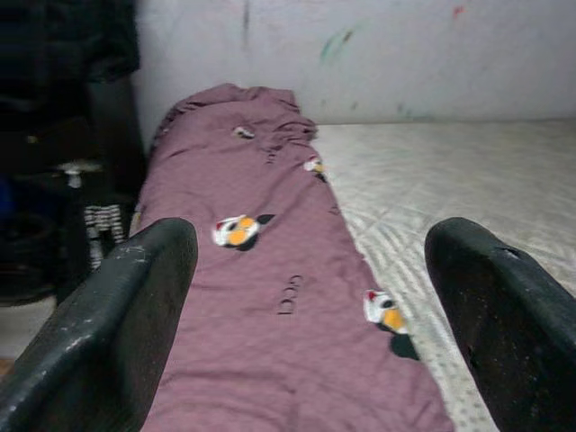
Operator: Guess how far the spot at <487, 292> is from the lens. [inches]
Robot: Depth: 2.9 inches.
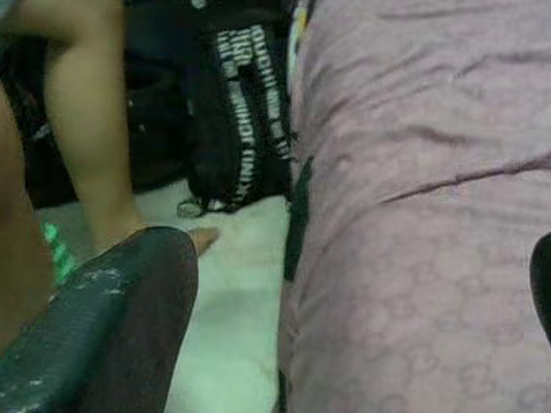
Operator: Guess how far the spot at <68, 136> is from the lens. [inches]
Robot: Depth: 31.4 inches.
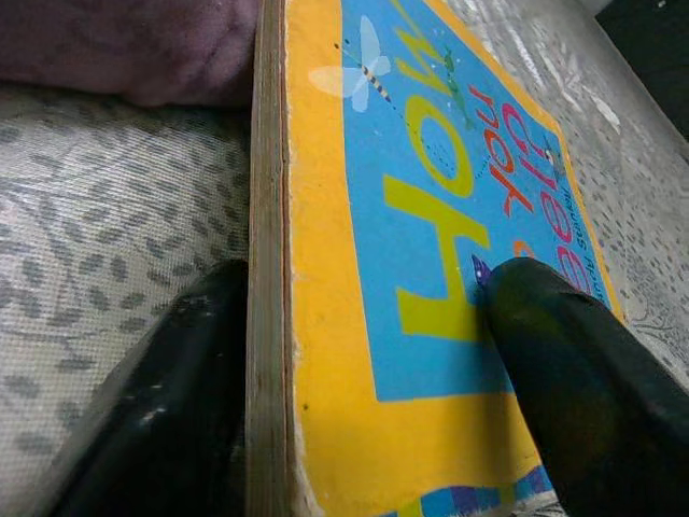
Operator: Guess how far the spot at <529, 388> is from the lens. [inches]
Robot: Depth: 3.2 inches.
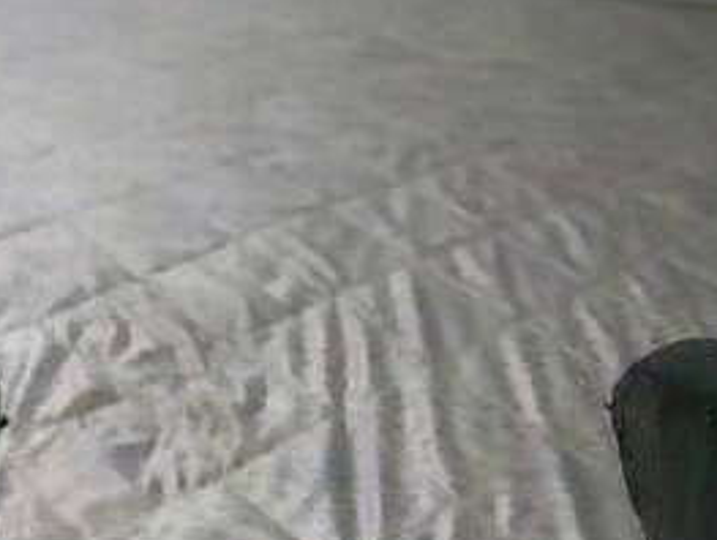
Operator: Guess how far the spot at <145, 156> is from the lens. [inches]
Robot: Depth: 36.3 inches.
